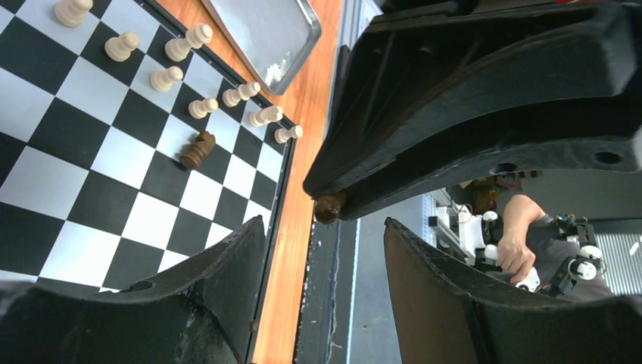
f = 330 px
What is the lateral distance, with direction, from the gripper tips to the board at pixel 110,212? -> 15.2 centimetres to the left to line up with the board at pixel 110,212.
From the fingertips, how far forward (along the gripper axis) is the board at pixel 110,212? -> Approx. 4.8 centimetres.
